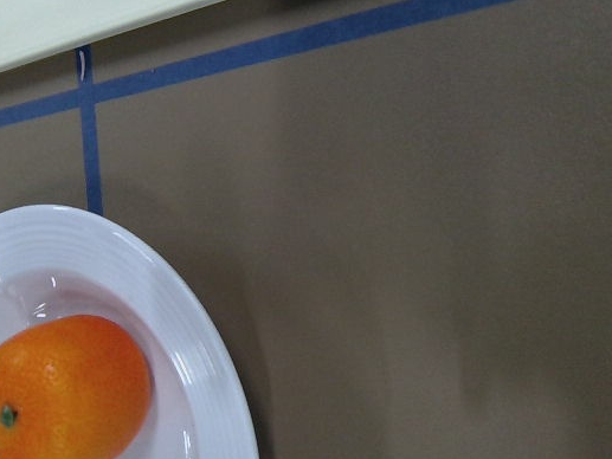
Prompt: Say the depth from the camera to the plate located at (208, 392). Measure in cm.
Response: Maybe 21.1 cm.

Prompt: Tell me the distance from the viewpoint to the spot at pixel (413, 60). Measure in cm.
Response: Roughly 20.7 cm.

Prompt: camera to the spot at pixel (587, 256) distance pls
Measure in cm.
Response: 18.5 cm from the camera.

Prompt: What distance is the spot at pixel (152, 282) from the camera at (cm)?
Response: About 22.0 cm.

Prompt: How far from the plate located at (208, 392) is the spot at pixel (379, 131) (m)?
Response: About 0.121 m apart.

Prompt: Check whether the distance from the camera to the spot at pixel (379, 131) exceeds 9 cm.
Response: yes

